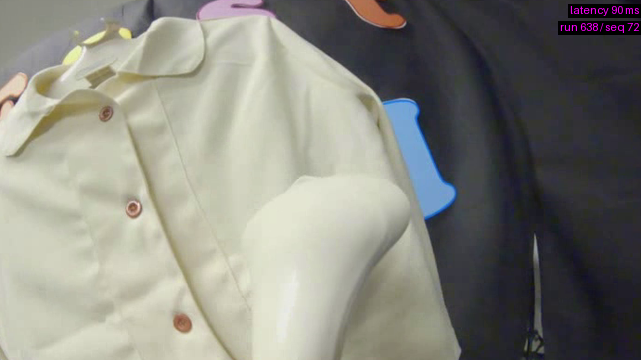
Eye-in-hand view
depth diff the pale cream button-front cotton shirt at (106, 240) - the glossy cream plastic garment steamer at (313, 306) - 6 cm
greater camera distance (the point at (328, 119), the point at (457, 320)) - the point at (457, 320)
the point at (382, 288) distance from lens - 20 cm
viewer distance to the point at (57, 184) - 17 cm
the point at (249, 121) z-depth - 22 cm
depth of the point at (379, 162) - 23 cm
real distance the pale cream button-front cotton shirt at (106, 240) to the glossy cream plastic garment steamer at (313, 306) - 16 cm
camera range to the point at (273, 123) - 22 cm
